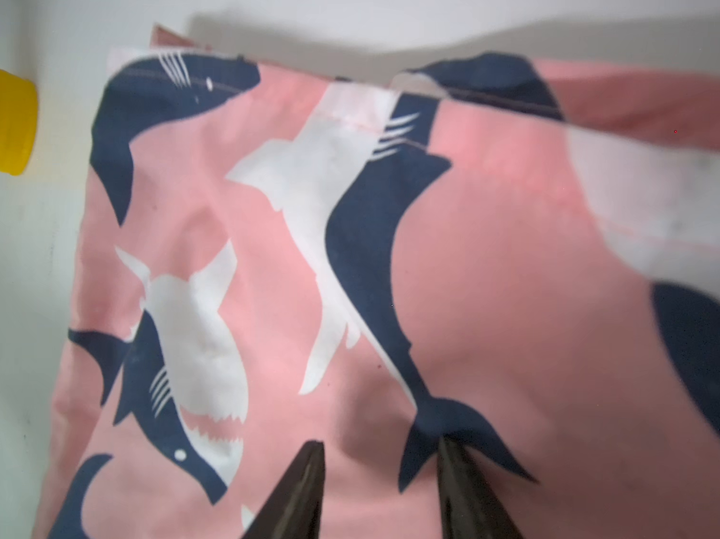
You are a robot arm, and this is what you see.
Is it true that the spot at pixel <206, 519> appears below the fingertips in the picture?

Yes.

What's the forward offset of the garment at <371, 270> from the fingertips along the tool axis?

Around 0.023 metres.

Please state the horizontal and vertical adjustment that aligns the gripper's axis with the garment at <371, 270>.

0.001 metres left / 0.047 metres up.

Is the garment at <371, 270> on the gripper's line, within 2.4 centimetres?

No.

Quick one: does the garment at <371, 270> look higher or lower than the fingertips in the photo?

Higher.

